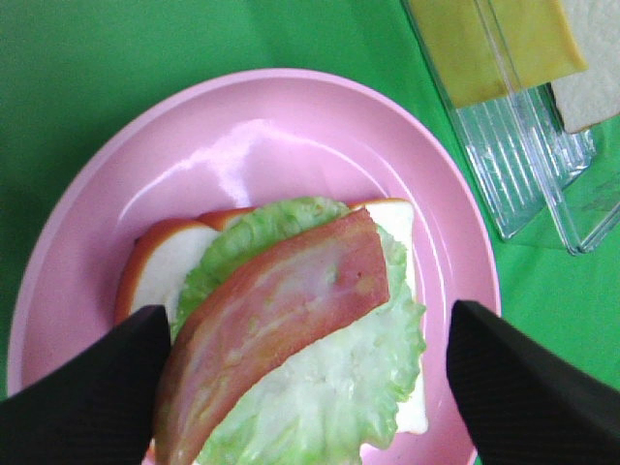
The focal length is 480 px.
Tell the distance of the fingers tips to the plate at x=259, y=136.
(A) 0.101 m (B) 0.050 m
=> A
